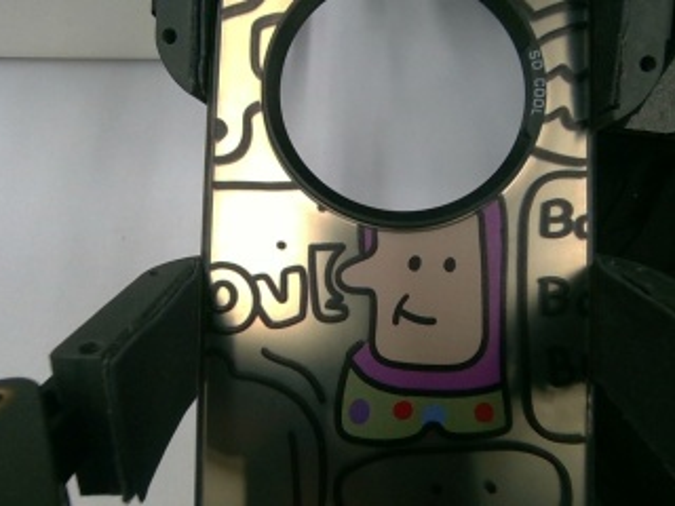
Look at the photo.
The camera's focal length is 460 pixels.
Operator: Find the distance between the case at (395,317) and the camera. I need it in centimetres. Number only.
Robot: 8.5
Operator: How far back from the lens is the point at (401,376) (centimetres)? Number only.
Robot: 8.5
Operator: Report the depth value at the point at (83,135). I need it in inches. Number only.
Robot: 9.0
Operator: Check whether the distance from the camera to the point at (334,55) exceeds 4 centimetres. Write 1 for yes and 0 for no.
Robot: 1
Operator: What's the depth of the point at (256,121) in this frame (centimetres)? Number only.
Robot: 8.8
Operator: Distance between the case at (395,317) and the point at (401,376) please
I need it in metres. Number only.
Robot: 0.011
